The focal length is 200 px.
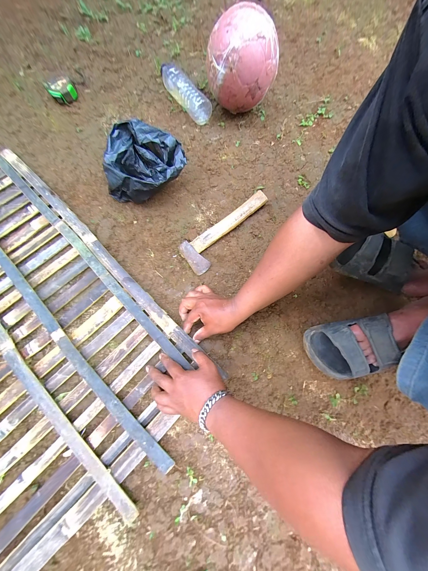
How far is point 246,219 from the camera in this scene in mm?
518

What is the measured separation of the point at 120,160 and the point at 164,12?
2.727ft

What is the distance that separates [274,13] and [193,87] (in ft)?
1.90

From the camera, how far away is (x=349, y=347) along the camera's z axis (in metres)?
0.40

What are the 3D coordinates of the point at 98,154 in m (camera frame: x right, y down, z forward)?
(-0.351, -0.399, 0.598)

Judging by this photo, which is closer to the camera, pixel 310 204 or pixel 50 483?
pixel 310 204

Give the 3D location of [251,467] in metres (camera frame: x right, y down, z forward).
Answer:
(0.043, 0.207, 0.224)

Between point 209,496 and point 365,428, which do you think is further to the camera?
point 365,428

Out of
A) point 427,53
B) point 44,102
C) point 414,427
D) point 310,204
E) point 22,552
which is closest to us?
point 427,53

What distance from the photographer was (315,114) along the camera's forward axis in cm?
63.0

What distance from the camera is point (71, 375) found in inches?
16.69

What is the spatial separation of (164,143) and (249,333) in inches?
20.30

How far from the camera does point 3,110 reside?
2.175ft

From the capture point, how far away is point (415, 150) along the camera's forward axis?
0.570 feet

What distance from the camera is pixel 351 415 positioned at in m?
0.42

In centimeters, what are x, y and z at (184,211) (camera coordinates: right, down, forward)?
(-8.0, -20.4, 53.8)

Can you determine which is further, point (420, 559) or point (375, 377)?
point (375, 377)

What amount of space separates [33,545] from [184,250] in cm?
60.5

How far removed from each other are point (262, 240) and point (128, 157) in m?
0.40

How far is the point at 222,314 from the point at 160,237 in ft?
0.89

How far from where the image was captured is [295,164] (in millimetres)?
580

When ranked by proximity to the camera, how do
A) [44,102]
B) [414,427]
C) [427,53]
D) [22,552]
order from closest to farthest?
1. [427,53]
2. [22,552]
3. [414,427]
4. [44,102]

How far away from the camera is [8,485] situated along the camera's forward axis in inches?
14.67
